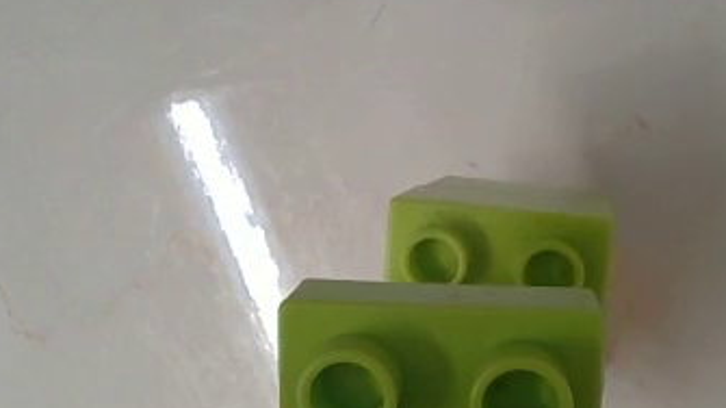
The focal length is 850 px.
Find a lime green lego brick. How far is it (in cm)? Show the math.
Position in the image: (458, 231)
Edge pixels: (391, 226), (612, 242)
Span in the image = √((612 − 391)² + (242 − 226)²) = 222 px
True span ≈ 3.2 cm
Distance from the camera = focal length × true span ÷ span in the image = 850 × 3.2 ÷ 222 = 12.3 cm
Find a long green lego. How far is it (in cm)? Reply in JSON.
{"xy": [438, 404], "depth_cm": 8.3}
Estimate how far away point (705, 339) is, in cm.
18.9
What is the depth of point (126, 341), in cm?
22.8
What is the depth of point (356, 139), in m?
0.202
